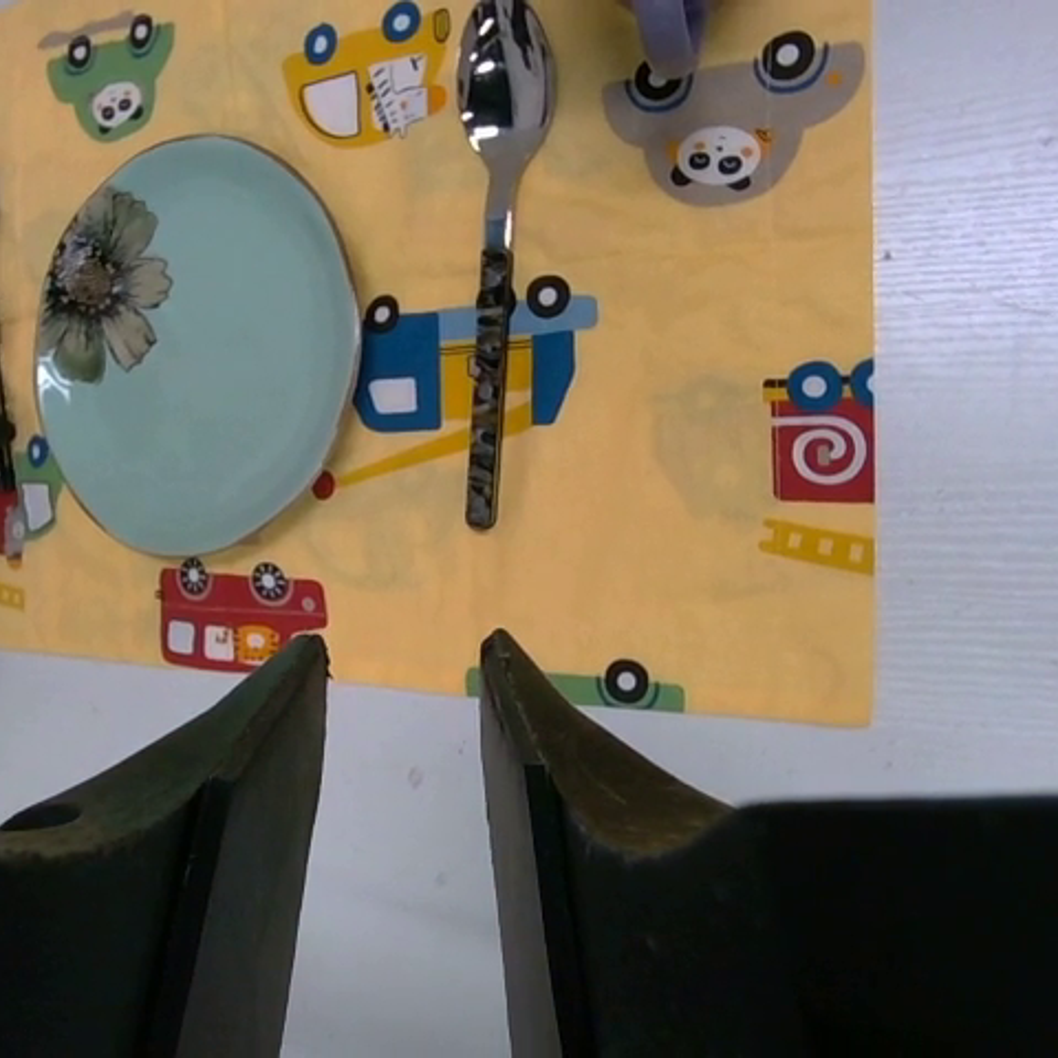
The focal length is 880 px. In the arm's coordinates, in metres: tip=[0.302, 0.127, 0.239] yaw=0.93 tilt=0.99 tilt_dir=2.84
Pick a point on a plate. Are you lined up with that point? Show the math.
Plate: pixel (199, 309)
Going straight down, the gripper lands at: (667, 598)
Offset right in the image ≈ -0.219 m
Offset up in the image ≈ 0.140 m
Image right, in the arm's axes = (cos(yaw), sin(yaw)) = (cos(0.93), sin(0.93)) = (0.598, 0.802)
Image up, in the arm's axes = (-sin(yaw), cos(yaw)) = (-0.802, 0.598)
Move = offset right × image right + offset up × image up = -0.219 × (0.598, 0.802) + 0.140 × (-0.802, 0.598) = (-0.243, -0.092) m
Goal = tip + move = (0.302, 0.127) + (-0.243, -0.092) = (0.059, 0.035) m
Distance to move = √((-0.243)² + (-0.092)²) = 0.260 m
Lined up (within 0.02 m)? 0.260 ≥ 0.02, so no
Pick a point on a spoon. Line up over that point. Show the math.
Spoon: pixel (503, 60)
Going straight down, the gripper lands at: (667, 598)
Offset right in the image ≈ -0.050 m
Offset up in the image ≈ 0.208 m
Image right, in the arm's axes = (cos(yaw), sin(yaw)) = (cos(0.93), sin(0.93)) = (0.598, 0.802)
Image up, in the arm's axes = (-sin(yaw), cos(yaw)) = (-0.802, 0.598)
Move = offset right × image right + offset up × image up = -0.050 × (0.598, 0.802) + 0.208 × (-0.802, 0.598) = (-0.197, 0.084) m
Goal = tip + move = (0.302, 0.127) + (-0.197, 0.084) = (0.105, 0.211) m
Distance to move = √((-0.197)² + 0.084²) = 0.214 m
Lined up before the move (within 0.02 m)? 0.214 ≥ 0.02, so no
